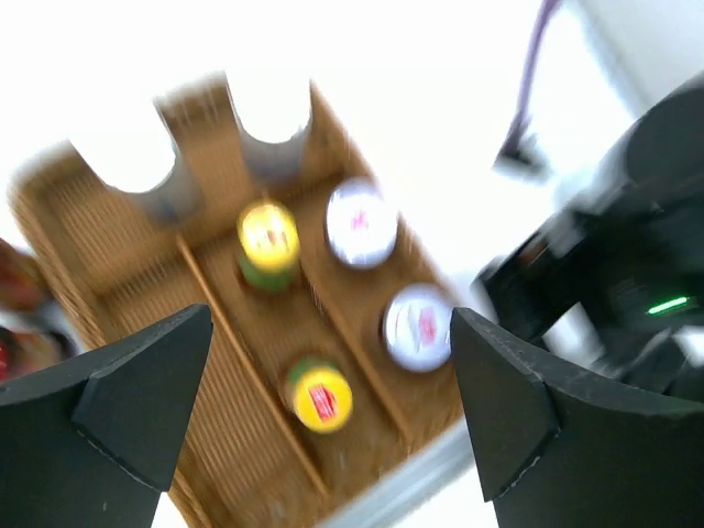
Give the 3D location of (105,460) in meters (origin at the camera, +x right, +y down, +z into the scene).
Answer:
(-0.049, 0.039, 0.087)

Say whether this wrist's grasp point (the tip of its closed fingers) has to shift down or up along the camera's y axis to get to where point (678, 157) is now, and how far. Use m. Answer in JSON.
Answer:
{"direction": "up", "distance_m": 0.055}

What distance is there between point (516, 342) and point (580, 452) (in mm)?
44

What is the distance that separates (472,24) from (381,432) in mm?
516

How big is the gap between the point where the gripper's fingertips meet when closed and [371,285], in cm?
31.4

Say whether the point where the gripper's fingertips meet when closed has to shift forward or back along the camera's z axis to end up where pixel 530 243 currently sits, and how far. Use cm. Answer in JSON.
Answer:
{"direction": "forward", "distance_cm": 10.6}

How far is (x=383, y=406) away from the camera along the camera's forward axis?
16.77 inches

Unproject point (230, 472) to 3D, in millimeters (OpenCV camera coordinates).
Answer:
(-107, 192, 404)

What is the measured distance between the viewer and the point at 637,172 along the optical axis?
0.160m

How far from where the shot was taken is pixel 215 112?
0.431 m

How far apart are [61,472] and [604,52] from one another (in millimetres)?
757

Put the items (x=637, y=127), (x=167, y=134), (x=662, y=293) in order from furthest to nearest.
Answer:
1. (x=167, y=134)
2. (x=662, y=293)
3. (x=637, y=127)

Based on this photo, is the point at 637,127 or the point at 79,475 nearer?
the point at 79,475

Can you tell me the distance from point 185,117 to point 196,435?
305 mm

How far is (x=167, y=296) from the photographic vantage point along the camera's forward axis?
42.5 cm

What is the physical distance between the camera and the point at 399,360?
0.355 metres

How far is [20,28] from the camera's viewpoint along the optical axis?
45.5cm

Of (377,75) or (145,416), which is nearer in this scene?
(145,416)

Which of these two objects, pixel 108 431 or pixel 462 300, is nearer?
pixel 108 431

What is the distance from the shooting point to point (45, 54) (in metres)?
0.454

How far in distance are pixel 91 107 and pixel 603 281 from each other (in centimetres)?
34.3

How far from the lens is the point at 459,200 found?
0.507 m

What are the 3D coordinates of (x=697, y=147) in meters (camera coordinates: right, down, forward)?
(0.120, -0.041, 0.145)

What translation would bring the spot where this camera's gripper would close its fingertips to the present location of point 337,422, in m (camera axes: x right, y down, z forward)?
(0.002, 0.073, 0.100)

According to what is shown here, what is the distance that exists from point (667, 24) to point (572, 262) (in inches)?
20.32

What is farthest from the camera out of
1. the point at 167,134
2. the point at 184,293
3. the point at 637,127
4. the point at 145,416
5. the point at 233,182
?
the point at 233,182

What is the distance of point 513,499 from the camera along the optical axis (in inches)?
3.65
